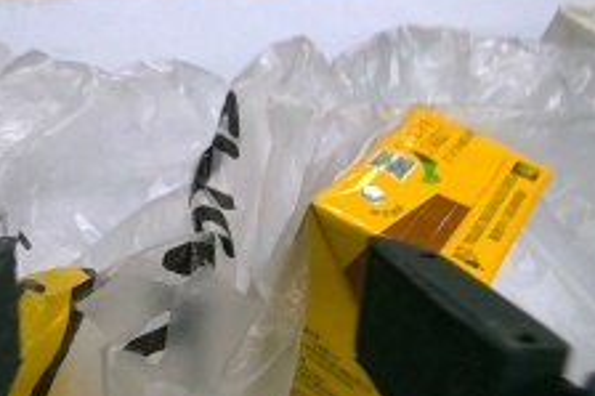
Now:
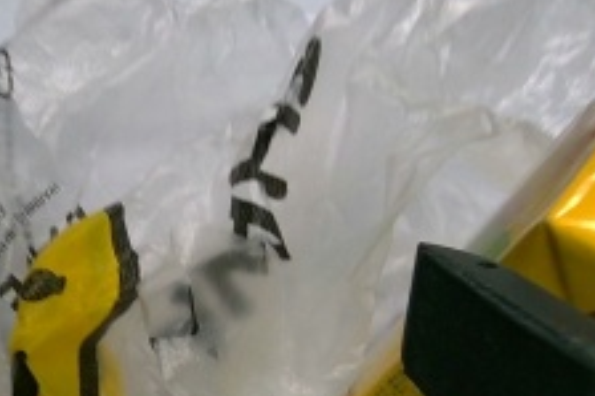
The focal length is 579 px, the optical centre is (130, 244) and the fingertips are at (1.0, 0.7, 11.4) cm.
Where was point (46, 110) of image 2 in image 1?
out of view
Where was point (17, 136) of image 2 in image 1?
out of view
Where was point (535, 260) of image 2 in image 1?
[311, 232]
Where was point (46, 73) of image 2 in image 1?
out of view
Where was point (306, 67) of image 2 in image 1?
[230, 110]
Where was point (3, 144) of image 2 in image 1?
out of view
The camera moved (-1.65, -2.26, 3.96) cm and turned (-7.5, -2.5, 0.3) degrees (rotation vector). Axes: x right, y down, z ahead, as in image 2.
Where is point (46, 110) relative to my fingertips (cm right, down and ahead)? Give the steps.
In image 1: out of view, so can't triangulate
Depth ≈ 18.3 cm
Right of the camera = (x - centre x) × depth / focal length = (46 - 130) × 18.3 / 579 = -2.7 cm
Down from the camera = (y - centre y) × depth / focal length = (110 - 244) × 18.3 / 579 = -4.2 cm
From the fingertips = (right, down, depth) - fingertips = (-2.7, -4.2, 18.3) - (1.0, 0.7, 11.4) = (-3.7, -4.9, 6.9) cm
Is that point where the fingertips would close? no
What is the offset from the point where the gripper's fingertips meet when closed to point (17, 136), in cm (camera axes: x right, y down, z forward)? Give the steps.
In image 1: out of view, so can't triangulate
Depth ≈ 18.1 cm
Right of the camera = (x - centre x) × depth / focal length = (17 - 130) × 18.1 / 579 = -3.5 cm
Down from the camera = (y - centre y) × depth / focal length = (136 - 244) × 18.1 / 579 = -3.4 cm
From the fingertips = (right, down, depth) - fingertips = (-3.5, -3.4, 18.1) - (1.0, 0.7, 11.4) = (-4.5, -4.1, 6.7) cm
Is that point where the fingertips would close? no
